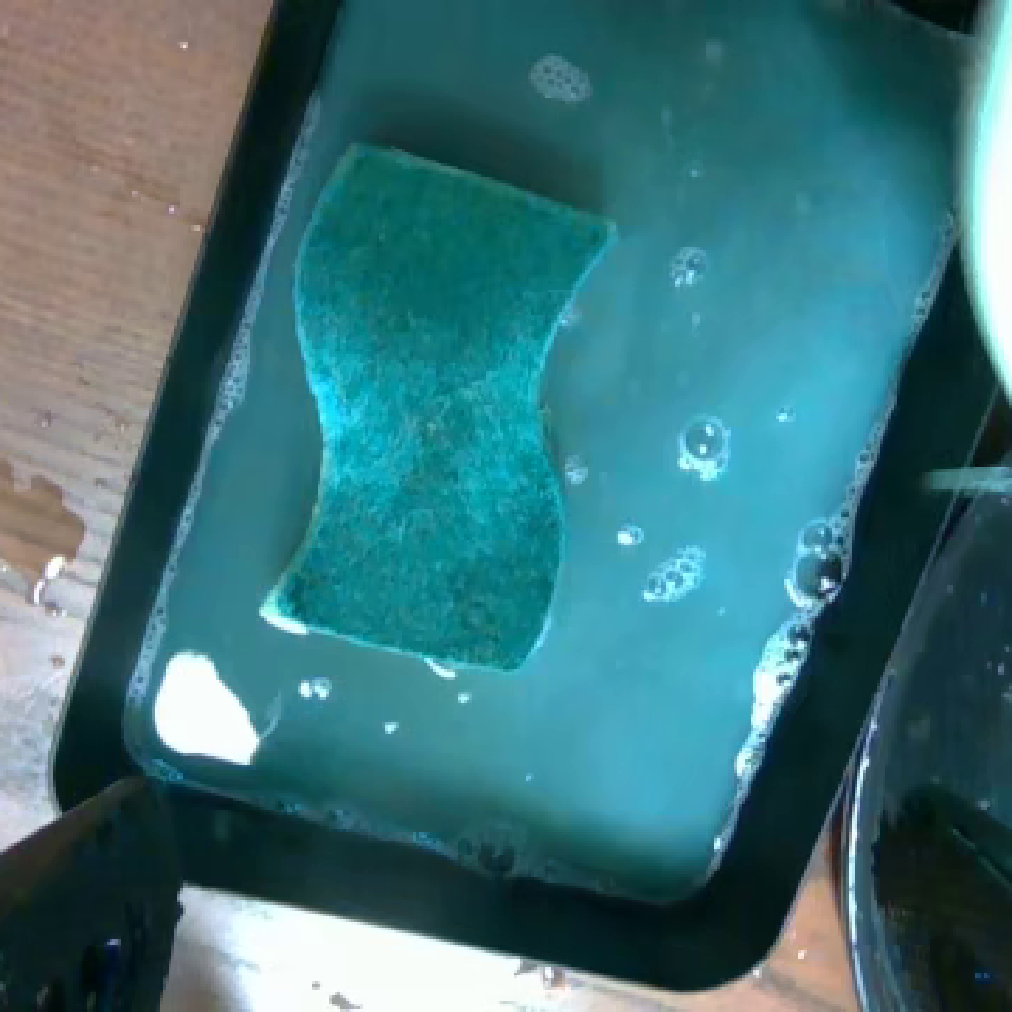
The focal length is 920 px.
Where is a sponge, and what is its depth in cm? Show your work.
Position in the image: (437, 409)
Endpoints: (392, 647), (465, 172)
Size in the image = sqrt((465 - 392)**2 + (647 - 172)**2) = 481 px
Real size ~ 11.3 cm
Distance from the camera = focal length * real size / size in the image = 920 * 11.3 / 481 = 21.6 cm
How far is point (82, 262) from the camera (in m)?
0.224
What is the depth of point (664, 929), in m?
0.259
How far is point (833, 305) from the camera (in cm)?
24.7
